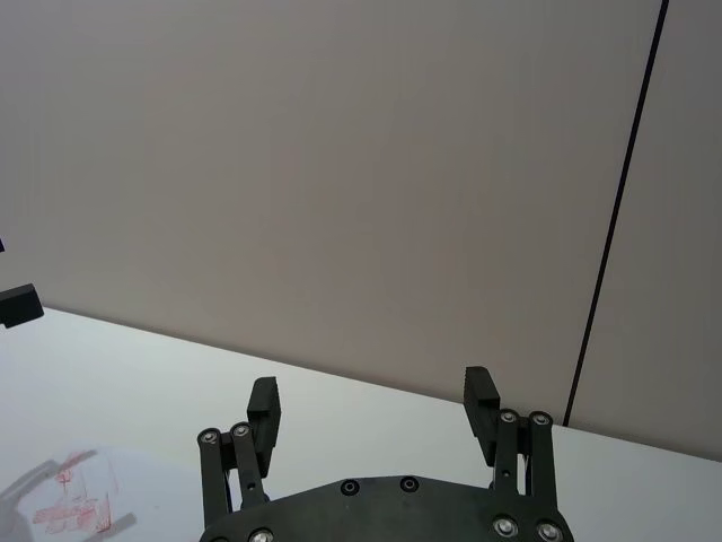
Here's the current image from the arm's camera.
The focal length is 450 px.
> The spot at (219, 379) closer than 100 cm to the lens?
yes
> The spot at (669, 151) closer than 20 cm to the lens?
no
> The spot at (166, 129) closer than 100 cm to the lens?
yes
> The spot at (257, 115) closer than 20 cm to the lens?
no
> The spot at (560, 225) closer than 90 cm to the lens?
yes
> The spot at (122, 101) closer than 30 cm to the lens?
no
